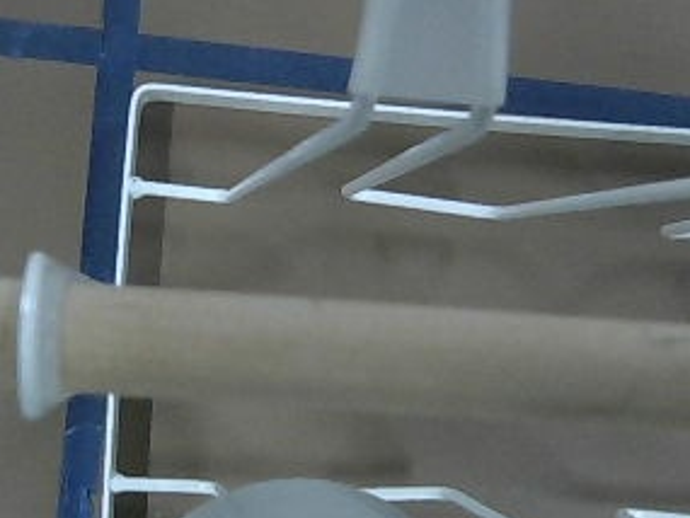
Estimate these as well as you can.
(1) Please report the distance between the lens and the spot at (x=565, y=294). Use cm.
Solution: 31.1 centimetres
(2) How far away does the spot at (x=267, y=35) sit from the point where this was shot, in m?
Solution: 0.306 metres
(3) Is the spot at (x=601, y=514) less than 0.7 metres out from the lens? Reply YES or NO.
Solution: YES
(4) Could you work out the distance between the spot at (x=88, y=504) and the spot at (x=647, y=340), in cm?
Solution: 19.5 centimetres
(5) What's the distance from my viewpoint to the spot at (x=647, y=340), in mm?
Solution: 137 millimetres
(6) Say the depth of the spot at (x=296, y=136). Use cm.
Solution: 30.4 centimetres
